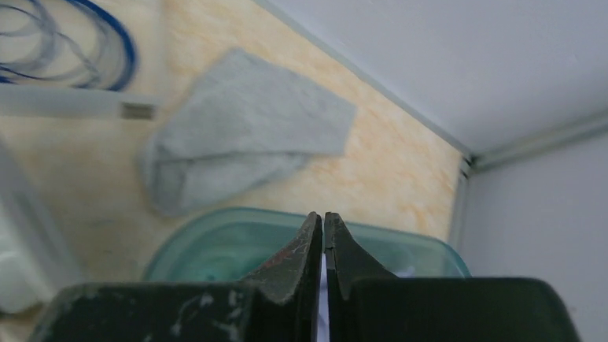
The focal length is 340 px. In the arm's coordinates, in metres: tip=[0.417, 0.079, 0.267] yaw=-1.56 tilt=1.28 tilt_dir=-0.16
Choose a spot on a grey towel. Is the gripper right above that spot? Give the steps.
Grey towel: pixel (260, 118)
Where the gripper would land: (206, 264)
Error right in the image ≈ 0.028 m
Error up in the image ≈ 0.152 m
Image right, in the arm's axes = (cos(yaw), sin(yaw)) = (cos(-1.56), sin(-1.56)) = (0.011, -1.000)
Image up, in the arm's axes = (-sin(yaw), cos(yaw)) = (1.000, 0.011)
Move = error right × image right + error up × image up = 0.028 × (0.011, -1.000) + 0.152 × (1.000, 0.011) = (0.152, -0.026) m
Goal = tip + move = (0.417, 0.079) + (0.152, -0.026) = (0.569, 0.053) m
Length of the move = √(0.152² + (-0.026)²) = 0.154 m
Lined up (within 0.02 m)? 0.154 ≥ 0.02, so no
